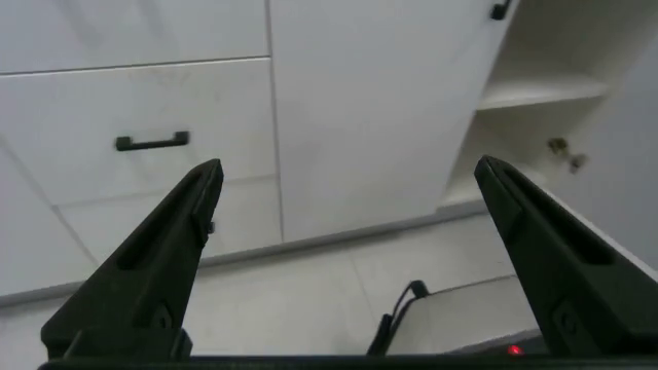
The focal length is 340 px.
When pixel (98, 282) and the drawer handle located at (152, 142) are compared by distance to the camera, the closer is pixel (98, 282).
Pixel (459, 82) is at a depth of 60 centimetres.
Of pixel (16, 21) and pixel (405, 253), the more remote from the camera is pixel (405, 253).
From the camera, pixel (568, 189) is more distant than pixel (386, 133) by 26 centimetres.
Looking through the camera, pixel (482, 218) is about 99 centimetres away.
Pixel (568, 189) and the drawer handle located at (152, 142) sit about 99 centimetres from each other.
